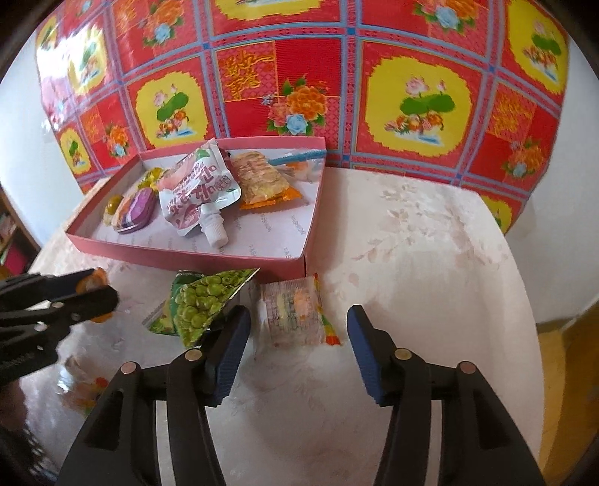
Pixel <209, 184> appears at a camera distance of 16.7 cm.
The distance from the camera to pixel <145, 192> comes out to 20.7 cm.
Pixel <153, 95> appears at a camera distance of 19.7 cm.
Between pixel <450, 140> and pixel <313, 196>, the distance is 17.0 cm.
Pixel <450, 140> has a depth from the camera of 19.2 cm.
The vector from pixel <153, 95> to pixel <145, 192> has a length of 13.4 cm.
Pixel <150, 290> and pixel <209, 184> are 9.6 cm apart.
From the viewpoint of this photo, pixel <276, 300> is 13.3 cm away.
